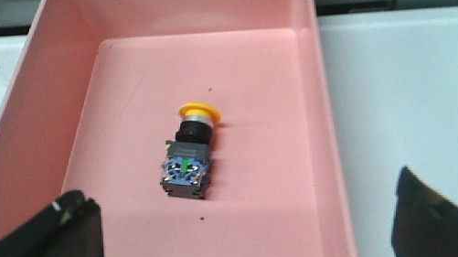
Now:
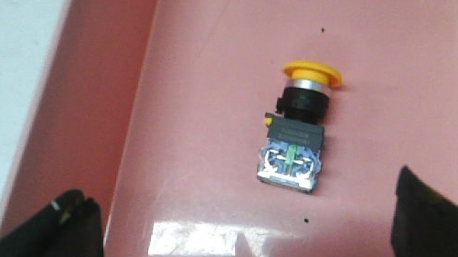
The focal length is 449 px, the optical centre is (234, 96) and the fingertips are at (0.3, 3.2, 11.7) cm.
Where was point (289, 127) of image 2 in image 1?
[182, 147]
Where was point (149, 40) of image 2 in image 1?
[83, 110]
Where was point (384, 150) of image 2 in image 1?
[256, 164]
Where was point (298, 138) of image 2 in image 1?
[188, 153]
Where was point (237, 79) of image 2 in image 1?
[149, 127]
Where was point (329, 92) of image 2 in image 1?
[212, 125]
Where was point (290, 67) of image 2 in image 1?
[182, 108]
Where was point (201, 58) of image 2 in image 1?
[122, 117]
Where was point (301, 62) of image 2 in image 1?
[189, 103]
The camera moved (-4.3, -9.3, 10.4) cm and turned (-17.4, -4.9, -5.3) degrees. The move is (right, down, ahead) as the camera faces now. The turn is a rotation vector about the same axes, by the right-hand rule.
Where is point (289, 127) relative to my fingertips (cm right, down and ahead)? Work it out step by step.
Same point in image 1: (182, 147)
Lens distortion: small
Without the rotation = (182, 147) rotated by (17.4, 4.9, 5.3) degrees = (222, 6)
Disparity in y = 6 - 127 = -121 px
Pixels from centre = 6 - 96 = -90 px
Depth = (focal length * move down - pixels from centre * move ahead) / disparity = (449 * (-9.3) - (-90) * 10.4) / (-121) = (-4175.7 - (-936)) / (-121) = -3239.7 / (-121) = 26.8 cm
Right of the camera = (x - centre x) * depth / focal length = (289 - 234) * 26.8 / 449 = 3.3 cm
Down from the camera = (y - centre y) * depth / focal length = (127 - 96) * 26.8 / 449 = 1.9 cm
From the fingertips = (right, down, depth) - fingertips = (3.3, 1.9, 26.8) - (0.3, 3.2, 11.7) = (3.0, -1.3, 15.1) cm
Between the fingers? no
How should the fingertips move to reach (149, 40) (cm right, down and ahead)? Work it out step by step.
Same point in image 1: (83, 110)
Lens distortion: small
Without the rotation = (83, 110) rotated by (17.4, 4.9, 5.3) degrees = (125, -41)
Disparity in y = -41 - 40 = -81 px
Pixels from centre = -41 - 96 = -137 px
Depth = (focal length * move down - pixels from centre * move ahead) / disparity = (449 * (-9.3) - (-137) * 10.4) / (-81) = (-4175.7 - (-1424.8)) / (-81) = -2750.9 / (-81) = 34.0 cm
Right of the camera = (x - centre x) * depth / focal length = (149 - 234) * 34.0 / 449 = -6.4 cm
Down from the camera = (y - centre y) * depth / focal length = (40 - 96) * 34.0 / 449 = -4.2 cm
From the fingertips = (right, down, depth) - fingertips = (-6.4, -4.2, 34.0) - (0.3, 3.2, 11.7) = (-6.7, -7.4, 22.3) cm
Between the fingers? no
